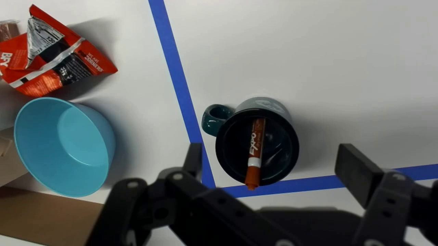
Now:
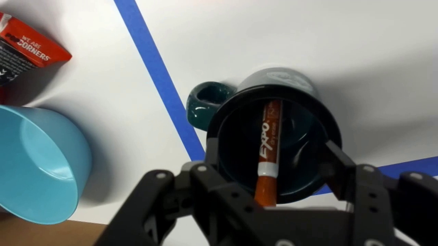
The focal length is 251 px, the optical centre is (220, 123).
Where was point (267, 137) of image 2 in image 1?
[254, 142]
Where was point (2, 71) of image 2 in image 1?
[70, 76]
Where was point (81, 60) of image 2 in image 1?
[124, 75]
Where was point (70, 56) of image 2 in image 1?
[116, 70]
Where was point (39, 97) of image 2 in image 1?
[81, 97]
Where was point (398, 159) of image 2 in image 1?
hidden
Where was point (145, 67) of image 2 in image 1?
[172, 85]
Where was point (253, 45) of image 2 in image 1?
[251, 81]
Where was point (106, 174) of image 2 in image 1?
[124, 163]
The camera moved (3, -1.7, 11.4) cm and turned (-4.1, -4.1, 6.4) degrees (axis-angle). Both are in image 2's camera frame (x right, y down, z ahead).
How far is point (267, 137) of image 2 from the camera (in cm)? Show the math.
Same point in image 1: (254, 142)
Lens distortion: small
With the camera's turn undone = (254, 142) rotated by (4.1, 4.1, -6.4) degrees = (273, 119)
Disparity in y = 119 - 137 = -18 px
Pixels from centre = 119 - 123 = -4 px
Depth = (focal length * move down - pixels from centre * move ahead) / disparity = (251 * (-1.7) - (-4) * 11.4) / (-18) = (-426.7 - (-45.6)) / (-18) = -381.1 / (-18) = 21.2 cm
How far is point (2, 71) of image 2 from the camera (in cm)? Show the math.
Same point in image 1: (70, 76)
Lens distortion: small
With the camera's turn undone = (70, 76) rotated by (4.1, 4.1, -6.4) degrees = (87, 75)
Disparity in x = 87 - 2 = 85 px
Pixels from centre = 87 - 220 = -133 px
Depth = (focal length * move right - pixels from centre * move ahead) / disparity = (251 * 3 - (-133) * 11.4) / 85 = (753 - (-1516.2)) / 85 = 2269.2 / 85 = 26.7 cm
